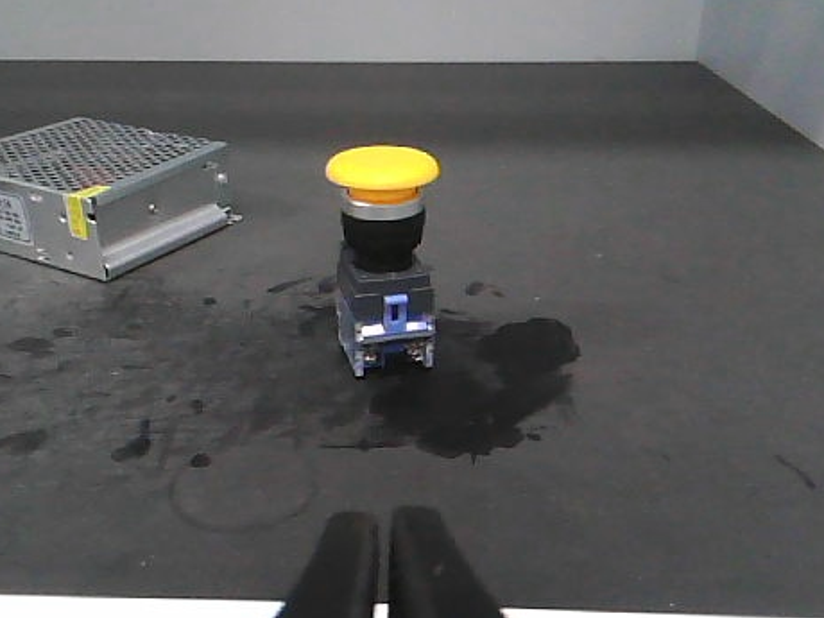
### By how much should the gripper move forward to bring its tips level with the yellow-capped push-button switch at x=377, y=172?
0.199 metres

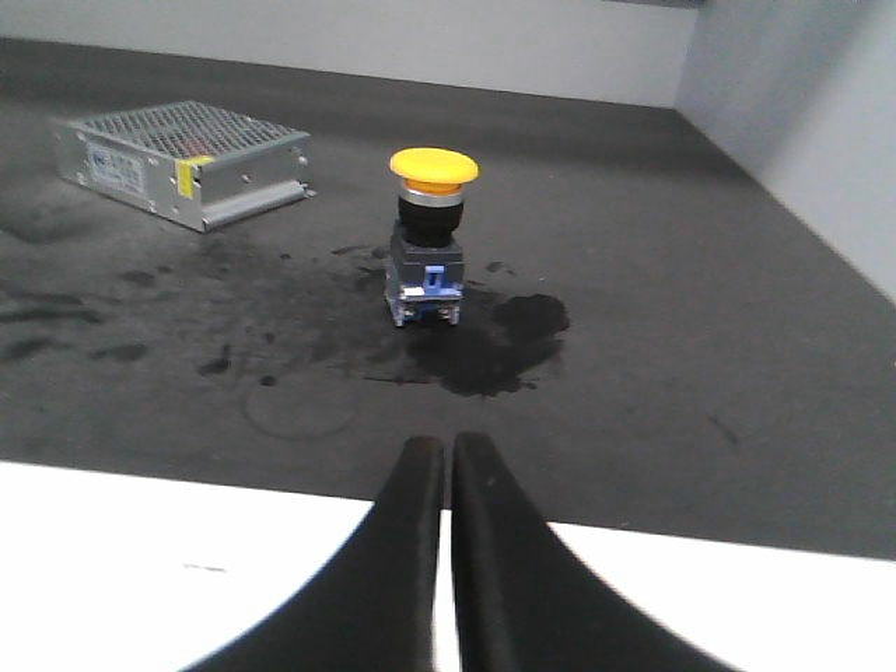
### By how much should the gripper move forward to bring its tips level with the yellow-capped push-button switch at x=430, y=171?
0.197 metres

